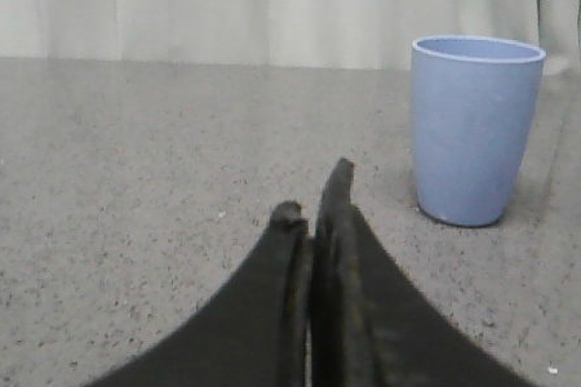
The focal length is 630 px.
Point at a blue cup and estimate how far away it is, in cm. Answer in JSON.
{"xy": [475, 84], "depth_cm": 35.2}
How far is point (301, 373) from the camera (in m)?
0.080
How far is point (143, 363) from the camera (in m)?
0.067
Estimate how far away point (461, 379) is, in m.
0.066
